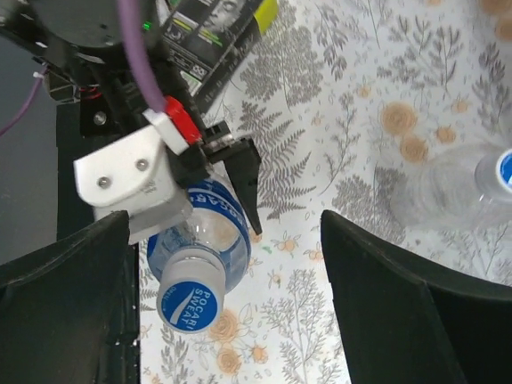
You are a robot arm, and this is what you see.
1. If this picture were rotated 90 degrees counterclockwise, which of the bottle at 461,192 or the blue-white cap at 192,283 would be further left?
The bottle
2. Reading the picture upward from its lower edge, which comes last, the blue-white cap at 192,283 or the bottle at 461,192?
The bottle
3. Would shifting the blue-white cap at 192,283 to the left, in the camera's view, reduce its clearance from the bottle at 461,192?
No
